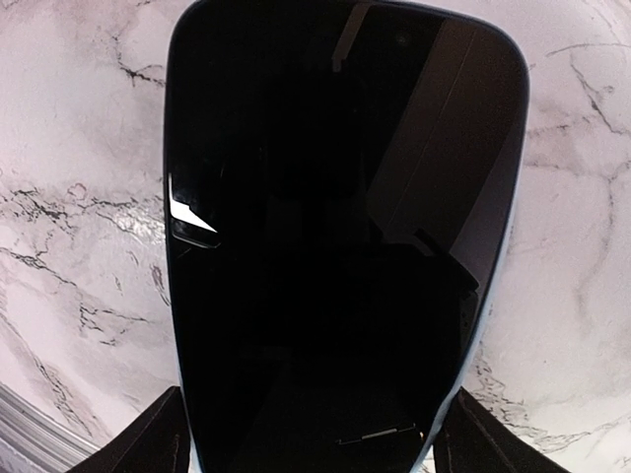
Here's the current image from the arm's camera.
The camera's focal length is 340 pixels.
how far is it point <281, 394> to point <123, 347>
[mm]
Somewhere around 54 mm.
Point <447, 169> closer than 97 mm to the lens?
Yes.
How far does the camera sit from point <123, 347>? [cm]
I'd say 9.6 cm.
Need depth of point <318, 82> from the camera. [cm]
The depth is 7.2 cm.
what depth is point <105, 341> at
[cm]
Somewhere near 9.6 cm.
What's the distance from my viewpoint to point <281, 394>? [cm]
About 8.9 cm.
